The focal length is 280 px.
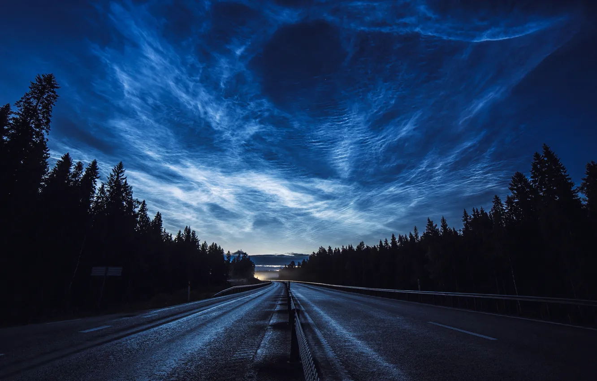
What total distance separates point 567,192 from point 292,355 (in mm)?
46016

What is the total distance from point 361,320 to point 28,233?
31.3m

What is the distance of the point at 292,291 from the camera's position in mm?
39781

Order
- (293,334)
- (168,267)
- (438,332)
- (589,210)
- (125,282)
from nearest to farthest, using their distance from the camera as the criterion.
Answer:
1. (293,334)
2. (438,332)
3. (589,210)
4. (125,282)
5. (168,267)

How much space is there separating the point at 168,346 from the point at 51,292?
37.7 meters

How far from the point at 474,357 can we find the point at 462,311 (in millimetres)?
9932

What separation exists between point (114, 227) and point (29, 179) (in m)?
18.0

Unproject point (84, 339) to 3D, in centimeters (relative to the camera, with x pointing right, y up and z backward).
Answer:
(-543, -378, -704)

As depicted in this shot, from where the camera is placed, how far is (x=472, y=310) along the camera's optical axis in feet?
46.3

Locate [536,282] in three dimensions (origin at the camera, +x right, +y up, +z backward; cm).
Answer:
(3669, -1412, -4275)

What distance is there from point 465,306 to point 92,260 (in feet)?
202

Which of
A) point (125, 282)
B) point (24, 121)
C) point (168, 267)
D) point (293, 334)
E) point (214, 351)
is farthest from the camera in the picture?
point (168, 267)

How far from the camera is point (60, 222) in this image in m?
29.9

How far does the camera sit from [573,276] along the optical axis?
1326 inches

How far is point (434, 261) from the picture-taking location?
61906mm

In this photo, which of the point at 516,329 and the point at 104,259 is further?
the point at 104,259

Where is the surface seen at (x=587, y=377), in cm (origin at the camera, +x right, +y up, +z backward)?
(411, -265, -394)

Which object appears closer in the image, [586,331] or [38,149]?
[586,331]

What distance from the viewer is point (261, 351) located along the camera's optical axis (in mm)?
5922

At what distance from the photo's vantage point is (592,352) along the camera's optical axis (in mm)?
5402

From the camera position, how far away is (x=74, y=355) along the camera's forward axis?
546 centimetres

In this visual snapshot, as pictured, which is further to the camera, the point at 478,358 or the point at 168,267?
the point at 168,267

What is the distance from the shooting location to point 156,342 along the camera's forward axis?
685cm
